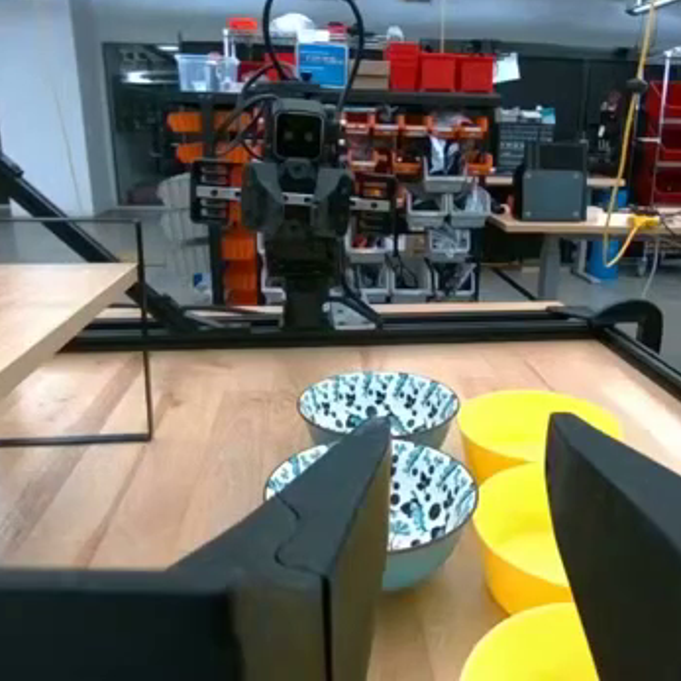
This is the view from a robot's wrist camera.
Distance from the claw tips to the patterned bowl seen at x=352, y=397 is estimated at 16 inches.
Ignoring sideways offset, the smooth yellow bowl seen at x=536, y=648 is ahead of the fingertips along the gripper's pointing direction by 5 inches.
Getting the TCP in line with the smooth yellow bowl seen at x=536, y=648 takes 2 inches to the right and 7 inches down.
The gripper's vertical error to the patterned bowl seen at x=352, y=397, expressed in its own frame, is 7 inches down.
